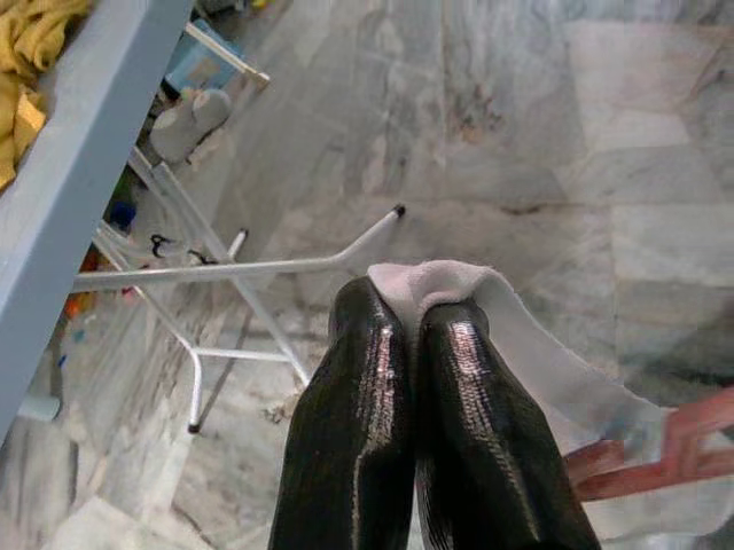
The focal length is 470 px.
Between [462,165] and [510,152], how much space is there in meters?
0.110

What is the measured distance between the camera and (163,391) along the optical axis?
50.74 inches

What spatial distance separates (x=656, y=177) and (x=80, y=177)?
0.913 m

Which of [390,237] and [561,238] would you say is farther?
[390,237]

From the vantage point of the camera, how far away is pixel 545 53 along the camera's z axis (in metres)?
1.090

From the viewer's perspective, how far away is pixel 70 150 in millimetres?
433

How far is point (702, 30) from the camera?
3.049 ft

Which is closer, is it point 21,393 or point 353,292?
point 353,292

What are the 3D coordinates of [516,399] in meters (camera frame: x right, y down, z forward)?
(0.019, 0.017, 0.062)

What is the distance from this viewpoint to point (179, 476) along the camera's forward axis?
113.6 cm

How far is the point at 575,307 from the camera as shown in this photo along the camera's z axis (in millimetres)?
846

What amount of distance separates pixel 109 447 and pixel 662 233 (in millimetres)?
1462

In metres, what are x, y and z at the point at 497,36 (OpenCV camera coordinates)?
(0.314, -0.604, 1.187)

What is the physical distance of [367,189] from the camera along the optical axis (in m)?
1.197

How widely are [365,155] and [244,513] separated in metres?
0.913

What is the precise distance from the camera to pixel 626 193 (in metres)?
0.874

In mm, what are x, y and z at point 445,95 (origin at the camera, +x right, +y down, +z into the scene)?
(183, -452, 1190)

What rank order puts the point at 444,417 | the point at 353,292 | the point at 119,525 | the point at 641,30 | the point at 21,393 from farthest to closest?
1. the point at 119,525
2. the point at 641,30
3. the point at 21,393
4. the point at 353,292
5. the point at 444,417

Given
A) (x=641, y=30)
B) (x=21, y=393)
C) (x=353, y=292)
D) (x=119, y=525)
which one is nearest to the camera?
(x=353, y=292)

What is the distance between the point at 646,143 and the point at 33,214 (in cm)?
97.8

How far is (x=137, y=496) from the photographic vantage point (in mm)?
1176

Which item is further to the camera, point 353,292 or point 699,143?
point 699,143

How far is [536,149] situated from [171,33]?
75.0 cm
